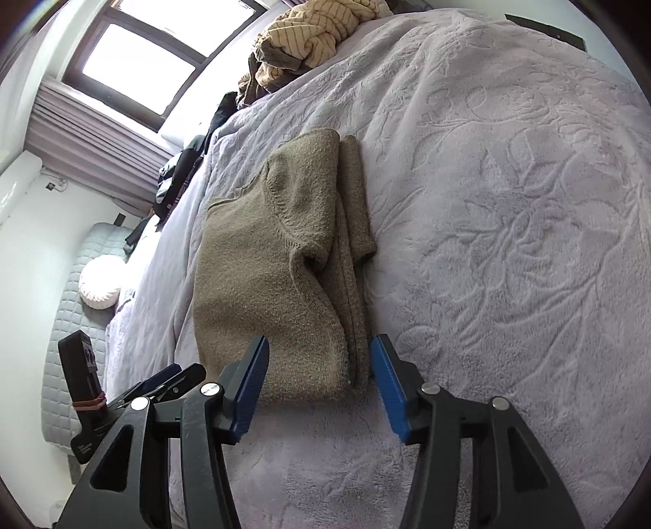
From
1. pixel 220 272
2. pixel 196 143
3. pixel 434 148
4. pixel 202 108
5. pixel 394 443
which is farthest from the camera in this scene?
pixel 202 108

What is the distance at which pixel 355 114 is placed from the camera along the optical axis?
253 millimetres

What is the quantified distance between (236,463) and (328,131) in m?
0.337

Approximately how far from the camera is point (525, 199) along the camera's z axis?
3.68 inches

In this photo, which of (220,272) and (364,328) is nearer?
(364,328)

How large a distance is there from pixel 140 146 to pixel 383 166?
6.985ft

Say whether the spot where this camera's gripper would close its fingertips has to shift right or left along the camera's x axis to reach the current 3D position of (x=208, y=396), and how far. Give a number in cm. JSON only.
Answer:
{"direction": "left", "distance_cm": 3.8}

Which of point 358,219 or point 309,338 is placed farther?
point 358,219

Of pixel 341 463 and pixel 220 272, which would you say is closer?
pixel 341 463

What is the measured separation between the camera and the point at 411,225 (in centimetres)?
15.3

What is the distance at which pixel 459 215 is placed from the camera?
0.405 ft

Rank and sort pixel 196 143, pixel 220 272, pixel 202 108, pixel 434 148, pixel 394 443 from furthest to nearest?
1. pixel 202 108
2. pixel 196 143
3. pixel 220 272
4. pixel 434 148
5. pixel 394 443

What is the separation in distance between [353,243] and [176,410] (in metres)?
0.149

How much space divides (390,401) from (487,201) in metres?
0.114

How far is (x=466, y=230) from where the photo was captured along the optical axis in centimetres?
11.8

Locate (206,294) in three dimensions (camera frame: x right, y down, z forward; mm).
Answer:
(-117, 17, 241)

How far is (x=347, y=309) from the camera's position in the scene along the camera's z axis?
0.153 metres

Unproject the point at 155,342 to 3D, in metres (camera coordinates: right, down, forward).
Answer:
(-0.371, 0.145, 0.466)

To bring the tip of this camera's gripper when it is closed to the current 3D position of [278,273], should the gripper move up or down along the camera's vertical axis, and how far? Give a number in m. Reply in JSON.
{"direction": "up", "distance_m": 0.040}

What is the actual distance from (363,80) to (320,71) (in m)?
0.177

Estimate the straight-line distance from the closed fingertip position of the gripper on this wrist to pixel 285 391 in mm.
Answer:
47

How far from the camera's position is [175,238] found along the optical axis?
0.601 m

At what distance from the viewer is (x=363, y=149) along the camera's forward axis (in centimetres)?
22.1

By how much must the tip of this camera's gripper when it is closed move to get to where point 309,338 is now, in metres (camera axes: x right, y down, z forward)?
(-0.007, 0.001, 0.025)

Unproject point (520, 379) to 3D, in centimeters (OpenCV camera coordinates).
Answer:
(8.4, 4.2, 7.3)

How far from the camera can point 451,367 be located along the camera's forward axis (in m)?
0.101
